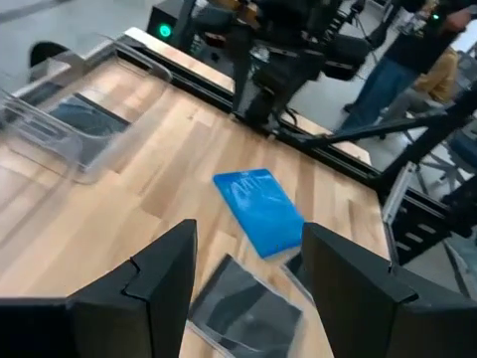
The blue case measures 0.177 m across.
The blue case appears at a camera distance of 0.593 m.
